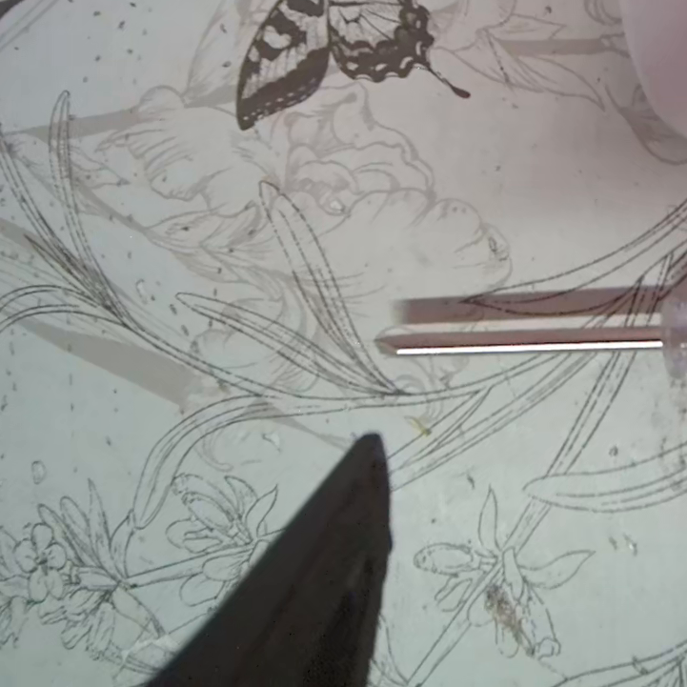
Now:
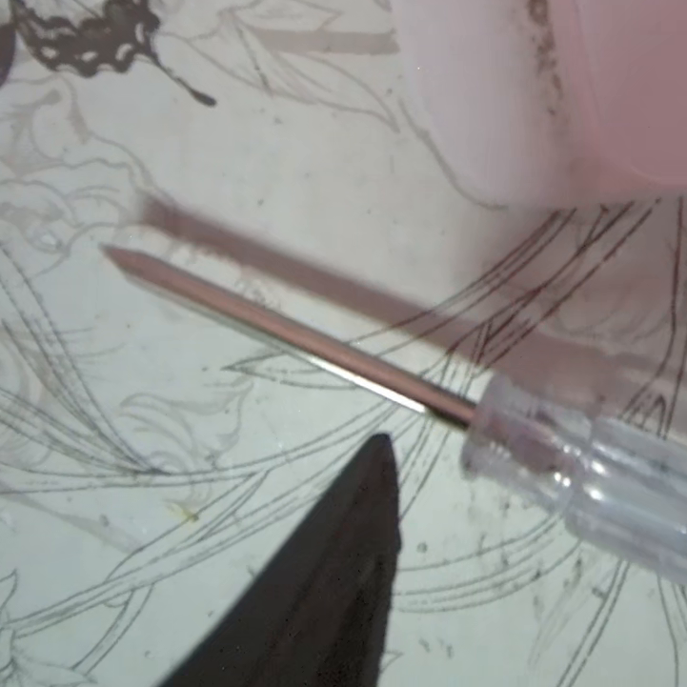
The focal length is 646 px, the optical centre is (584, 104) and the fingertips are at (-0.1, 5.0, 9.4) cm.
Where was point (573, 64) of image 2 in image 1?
out of view
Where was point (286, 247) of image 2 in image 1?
[515, 201]
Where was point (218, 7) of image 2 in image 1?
[477, 27]
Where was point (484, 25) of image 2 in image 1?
out of view
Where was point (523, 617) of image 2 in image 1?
out of view
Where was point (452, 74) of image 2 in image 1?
[664, 48]
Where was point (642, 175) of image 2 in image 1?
out of view
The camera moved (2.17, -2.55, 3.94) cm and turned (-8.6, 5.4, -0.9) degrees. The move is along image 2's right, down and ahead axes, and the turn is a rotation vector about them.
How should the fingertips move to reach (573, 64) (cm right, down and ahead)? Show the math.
In image 1: out of view, so can't triangulate
Depth by eye ≈ 8.2 cm
Right of the camera = (x - centre x) * depth / focal length = (573 - 584) * 8.2 / 646 = -0.1 cm
Down from the camera = (y - centre y) * depth / focal length = (64 - 104) * 8.2 / 646 = -0.5 cm
From the fingertips = (right, down, depth) - fingertips = (-0.1, -0.5, 8.2) - (-0.1, 5.0, 9.4) = (0.0, -5.5, -1.2) cm
Between the fingers? no
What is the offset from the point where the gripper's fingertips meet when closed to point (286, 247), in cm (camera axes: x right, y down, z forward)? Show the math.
In image 1: (515, 201)
Lens distortion: small
Corrected for the turn = (515, 201) rotated by (8.6, -5.4, 0.9) degrees = (453, 102)
Disparity in x = 453 - 286 = 167 px
Pixels from centre = 453 - 584 = -131 px
Depth = (focal length * move right - pixels from centre * move ahead) / disparity = (646 * 2.17 - (-131) * 3.94) / 167 = (1401.82 - (-516.14)) / 167 = 1917.96 / 167 = 11.5 cm
Right of the camera = (x - centre x) * depth / focal length = (286 - 584) * 11.5 / 646 = -5.3 cm
Down from the camera = (y - centre y) * depth / focal length = (247 - 104) * 11.5 / 646 = 2.5 cm
From the fingertips = (right, down, depth) - fingertips = (-5.3, 2.5, 11.5) - (-0.1, 5.0, 9.4) = (-5.2, -2.5, 2.1) cm
Between the fingers? no
